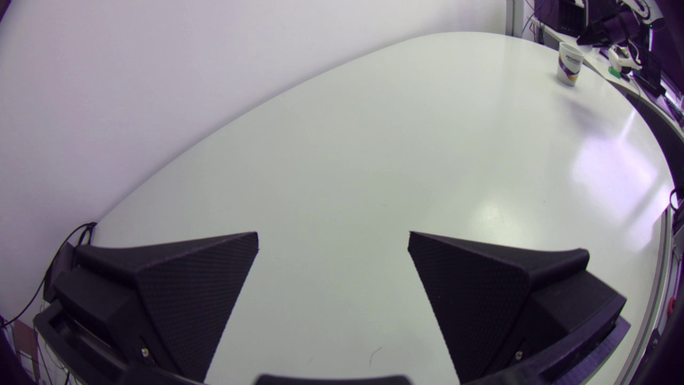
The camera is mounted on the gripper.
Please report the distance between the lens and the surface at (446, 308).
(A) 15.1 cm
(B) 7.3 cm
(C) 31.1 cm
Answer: (B) 7.3 cm
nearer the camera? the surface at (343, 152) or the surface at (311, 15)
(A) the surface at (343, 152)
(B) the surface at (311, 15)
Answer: (A) the surface at (343, 152)
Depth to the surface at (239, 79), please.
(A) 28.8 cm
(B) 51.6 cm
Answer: (B) 51.6 cm
